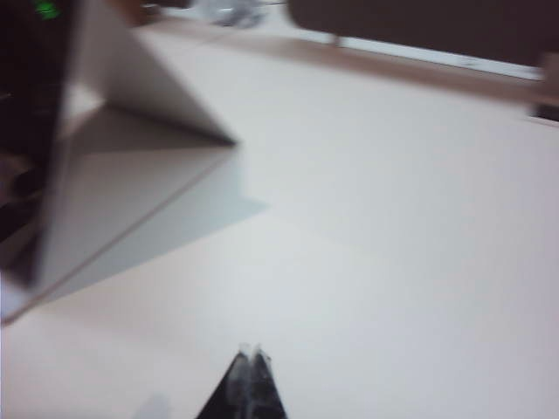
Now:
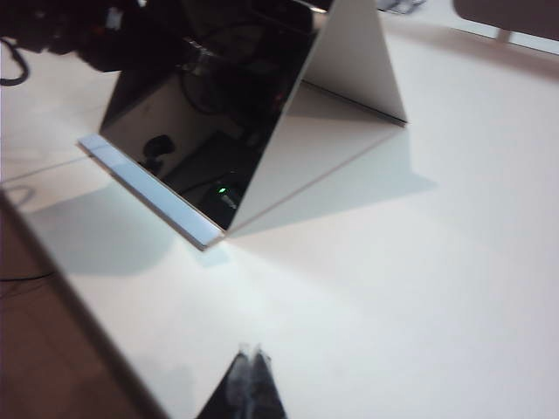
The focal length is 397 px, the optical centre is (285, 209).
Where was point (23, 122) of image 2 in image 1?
out of view
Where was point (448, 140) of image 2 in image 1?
[284, 149]
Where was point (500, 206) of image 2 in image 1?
[327, 206]
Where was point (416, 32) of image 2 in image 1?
[258, 46]
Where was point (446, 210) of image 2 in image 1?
[279, 219]
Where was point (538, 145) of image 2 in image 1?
[362, 142]
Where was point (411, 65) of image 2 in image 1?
[253, 78]
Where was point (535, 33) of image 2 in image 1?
[362, 36]
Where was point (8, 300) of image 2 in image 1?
out of view
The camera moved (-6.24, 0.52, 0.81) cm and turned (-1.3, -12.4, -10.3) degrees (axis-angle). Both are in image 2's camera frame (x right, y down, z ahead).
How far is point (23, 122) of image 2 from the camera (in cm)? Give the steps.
Same point in image 1: out of view, so can't triangulate
Estimated depth ≈ 44.9 cm
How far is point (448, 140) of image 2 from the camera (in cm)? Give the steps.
Same point in image 1: (284, 149)
Lens distortion: small
Without the rotation = (284, 149) rotated by (1.3, 12.4, 10.3) degrees = (383, 147)
Disparity in x = 383 − 448 = -65 px
Pixels from centre = 383 − 285 = 98 px
Depth = (focal length × move right − pixels from centre × move ahead) / disparity = (397 × (-6.24) − 98 × 0.81) / (-65) = (-2477.28 − 79.38) / (-65) = -2556.66 / (-65) = 39.3 cm
